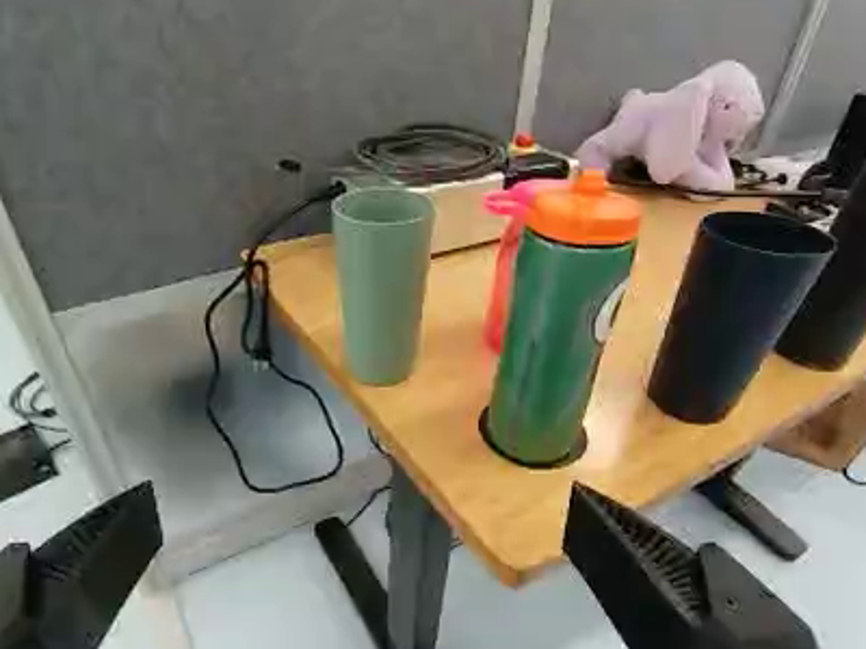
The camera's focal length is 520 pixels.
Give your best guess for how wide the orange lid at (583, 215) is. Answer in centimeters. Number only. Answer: 6
